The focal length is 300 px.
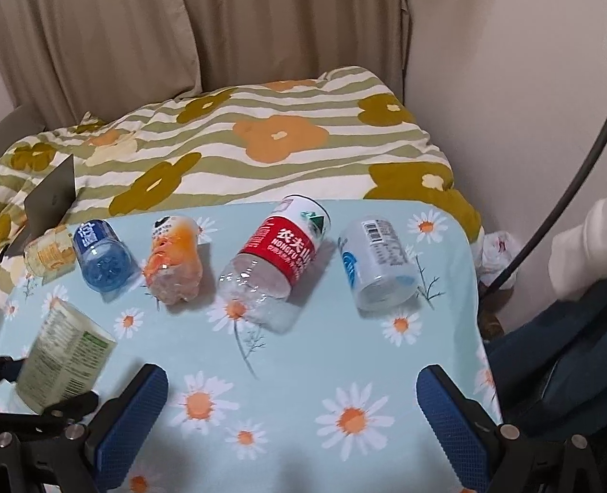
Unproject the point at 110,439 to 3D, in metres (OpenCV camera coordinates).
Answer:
(-0.054, 0.052, 0.056)

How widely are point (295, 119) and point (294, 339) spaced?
0.849 meters

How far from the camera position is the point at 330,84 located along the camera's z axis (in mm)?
1146

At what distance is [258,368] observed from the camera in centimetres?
24.5

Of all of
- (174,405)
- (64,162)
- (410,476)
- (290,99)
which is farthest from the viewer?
(290,99)

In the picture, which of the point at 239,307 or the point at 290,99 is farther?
the point at 290,99

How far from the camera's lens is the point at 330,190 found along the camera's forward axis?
546 millimetres

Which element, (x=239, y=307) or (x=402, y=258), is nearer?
(x=402, y=258)

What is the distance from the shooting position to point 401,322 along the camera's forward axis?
0.266 metres

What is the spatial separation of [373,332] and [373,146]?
63.8 cm

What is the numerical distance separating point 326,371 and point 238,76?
148.2cm

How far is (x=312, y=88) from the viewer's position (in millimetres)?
1154

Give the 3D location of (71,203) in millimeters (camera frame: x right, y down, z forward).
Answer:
(-834, -189, 820)

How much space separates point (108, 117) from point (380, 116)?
58.86 inches

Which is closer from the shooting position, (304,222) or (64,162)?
(304,222)

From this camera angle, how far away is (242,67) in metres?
1.261

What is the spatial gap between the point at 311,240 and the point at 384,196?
26.7 centimetres

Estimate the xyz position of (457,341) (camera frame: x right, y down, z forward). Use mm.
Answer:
(145, 84, 238)

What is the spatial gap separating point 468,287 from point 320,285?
0.496ft

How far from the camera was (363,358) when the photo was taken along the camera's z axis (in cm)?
24.5

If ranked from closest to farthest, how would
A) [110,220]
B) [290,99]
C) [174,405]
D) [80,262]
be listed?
[174,405] → [80,262] → [110,220] → [290,99]

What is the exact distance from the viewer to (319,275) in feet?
1.008

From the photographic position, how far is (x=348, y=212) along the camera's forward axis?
37.0 centimetres
